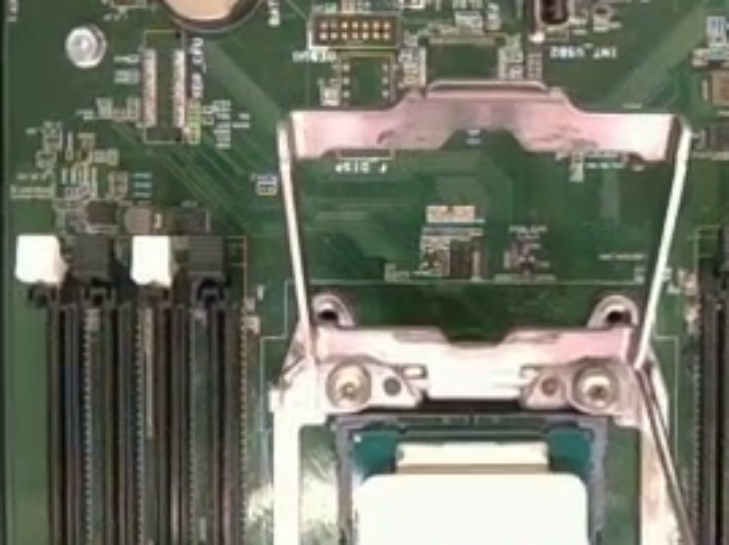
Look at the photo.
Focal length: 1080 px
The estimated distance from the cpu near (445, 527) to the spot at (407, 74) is 0.09 m.
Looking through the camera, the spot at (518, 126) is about 0.20 m away.
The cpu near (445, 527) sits 0.20 m from the camera.
